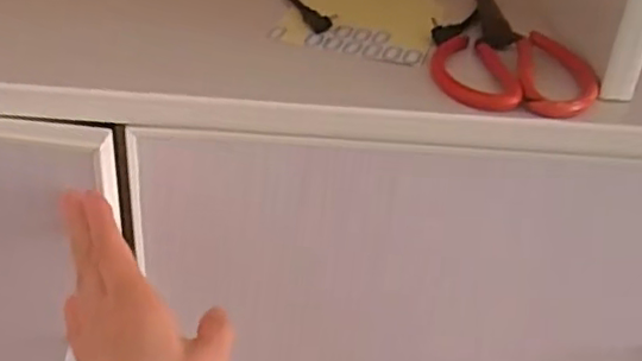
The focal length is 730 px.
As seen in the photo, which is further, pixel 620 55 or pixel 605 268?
pixel 605 268

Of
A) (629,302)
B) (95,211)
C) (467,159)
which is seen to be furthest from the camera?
(629,302)

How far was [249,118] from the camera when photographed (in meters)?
0.431

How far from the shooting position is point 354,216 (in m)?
0.468

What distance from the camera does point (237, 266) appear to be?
48.5 cm

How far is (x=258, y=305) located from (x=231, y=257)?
0.150 feet

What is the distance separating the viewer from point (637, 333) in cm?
50.7

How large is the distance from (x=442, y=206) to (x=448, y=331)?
10.4 centimetres

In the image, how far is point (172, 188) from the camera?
17.53 inches

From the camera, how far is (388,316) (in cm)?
50.7

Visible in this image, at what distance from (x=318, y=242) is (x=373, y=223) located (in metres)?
0.039

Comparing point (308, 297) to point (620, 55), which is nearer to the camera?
point (620, 55)

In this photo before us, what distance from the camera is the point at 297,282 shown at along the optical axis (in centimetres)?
49.5

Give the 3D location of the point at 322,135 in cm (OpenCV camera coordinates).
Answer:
(0.1, -2.7, 43.7)

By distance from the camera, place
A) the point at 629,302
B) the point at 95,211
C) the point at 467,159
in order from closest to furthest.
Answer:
the point at 95,211
the point at 467,159
the point at 629,302

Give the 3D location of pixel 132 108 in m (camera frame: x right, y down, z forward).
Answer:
(-0.107, -0.041, 0.415)

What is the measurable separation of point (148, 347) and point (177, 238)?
0.434 feet

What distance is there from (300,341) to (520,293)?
0.156m

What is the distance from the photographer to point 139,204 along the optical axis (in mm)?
448

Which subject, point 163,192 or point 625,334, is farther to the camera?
point 625,334

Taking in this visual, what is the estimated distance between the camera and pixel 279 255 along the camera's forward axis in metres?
0.484

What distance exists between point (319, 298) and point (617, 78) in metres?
0.235

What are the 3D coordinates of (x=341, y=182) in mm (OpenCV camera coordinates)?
(13, 1, 454)
